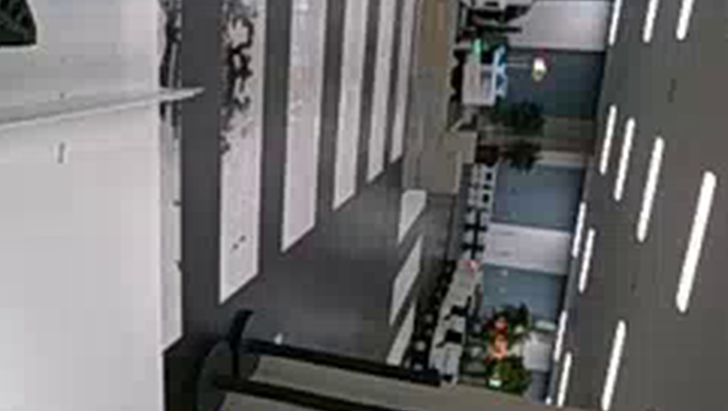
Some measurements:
Does pixel [7, 330] fall at a range of less than 0.2 m from the camera? (yes/no)
No.
Find the depth of pixel [360, 376].
About 3.19 m.
How far away from the viewer does pixel [693, 321] sit?
About 5.88 m.
Pixel [536, 297] vs pixel [439, 22]: is the first one nearer the camera? (yes/no)
No.
depth check: pixel [663, 22] beyond pixel [551, 197]? (yes/no)
No.
I'm wondering how far pixel [439, 22] is from pixel [693, 321].
About 3.74 m.
